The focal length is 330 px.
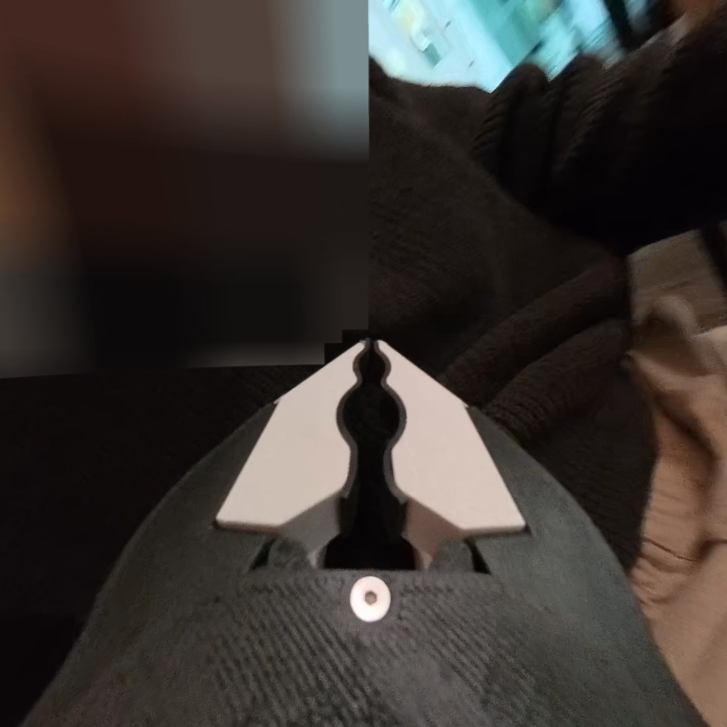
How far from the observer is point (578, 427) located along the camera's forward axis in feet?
0.571

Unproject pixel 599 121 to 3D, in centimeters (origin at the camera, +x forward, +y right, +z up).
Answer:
(21.8, 15.7, 16.0)

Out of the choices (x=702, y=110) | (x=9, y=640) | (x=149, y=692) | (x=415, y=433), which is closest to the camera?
(x=149, y=692)

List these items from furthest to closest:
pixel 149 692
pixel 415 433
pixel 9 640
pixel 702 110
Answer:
1. pixel 702 110
2. pixel 9 640
3. pixel 415 433
4. pixel 149 692

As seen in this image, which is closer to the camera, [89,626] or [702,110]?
[89,626]

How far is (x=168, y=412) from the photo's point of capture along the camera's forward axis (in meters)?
0.157

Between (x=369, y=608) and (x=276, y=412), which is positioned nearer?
(x=369, y=608)

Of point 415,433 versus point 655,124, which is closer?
point 415,433

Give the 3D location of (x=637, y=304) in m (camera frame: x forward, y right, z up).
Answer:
(1.098, 0.934, 0.197)

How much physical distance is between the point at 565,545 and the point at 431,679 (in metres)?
0.035

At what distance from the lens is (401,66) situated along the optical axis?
337.7cm

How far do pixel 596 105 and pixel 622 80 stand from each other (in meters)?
0.016

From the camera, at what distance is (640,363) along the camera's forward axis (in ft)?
0.818

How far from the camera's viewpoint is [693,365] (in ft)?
0.723

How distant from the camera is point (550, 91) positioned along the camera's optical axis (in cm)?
24.5

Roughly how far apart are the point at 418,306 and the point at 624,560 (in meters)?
0.163

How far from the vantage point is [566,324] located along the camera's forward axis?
0.656 ft

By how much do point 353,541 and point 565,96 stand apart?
0.326 meters

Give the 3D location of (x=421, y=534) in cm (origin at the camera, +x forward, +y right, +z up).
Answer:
(7.0, 1.3, -3.7)

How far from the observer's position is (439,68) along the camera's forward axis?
346.6 cm

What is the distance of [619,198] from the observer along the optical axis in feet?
0.759

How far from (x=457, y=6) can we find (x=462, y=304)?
15.377 ft

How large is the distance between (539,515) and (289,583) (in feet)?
0.161
